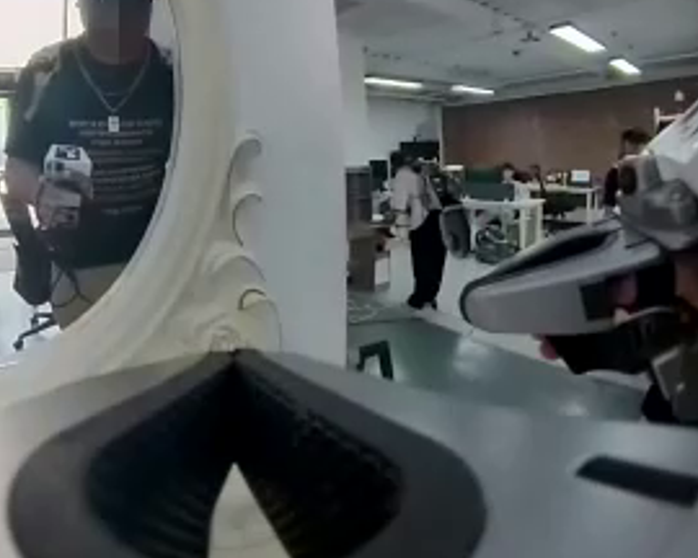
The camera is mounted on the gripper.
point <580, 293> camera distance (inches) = 7
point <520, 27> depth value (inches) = 147
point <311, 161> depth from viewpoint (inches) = 20
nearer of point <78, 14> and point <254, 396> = point <254, 396>
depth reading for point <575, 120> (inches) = 218
